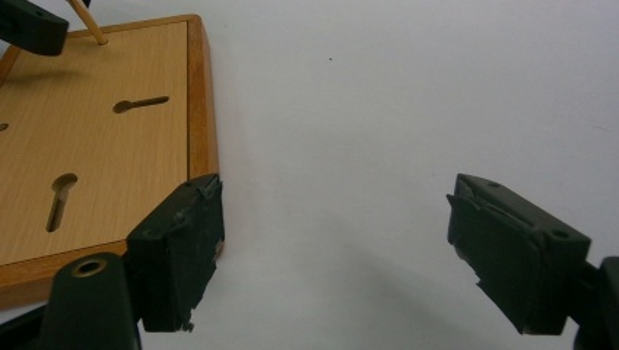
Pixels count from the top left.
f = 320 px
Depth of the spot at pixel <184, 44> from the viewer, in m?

0.19 metres.

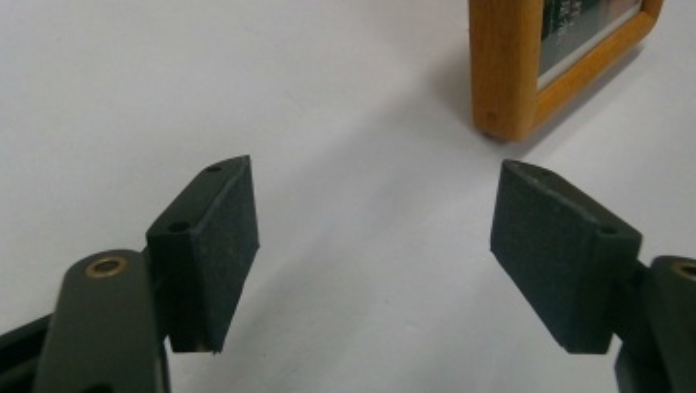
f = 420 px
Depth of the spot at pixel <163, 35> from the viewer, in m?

0.18 metres.

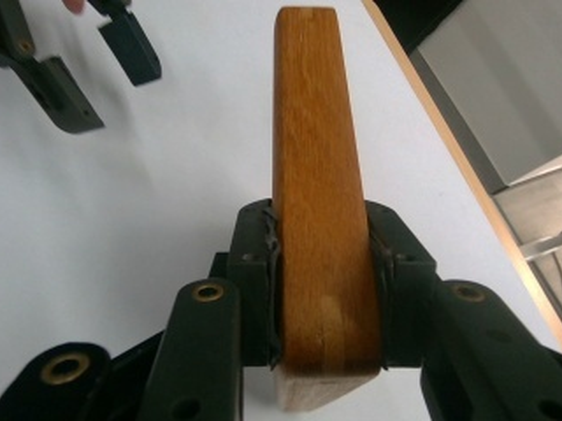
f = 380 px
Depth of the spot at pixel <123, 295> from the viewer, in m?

0.21 metres.

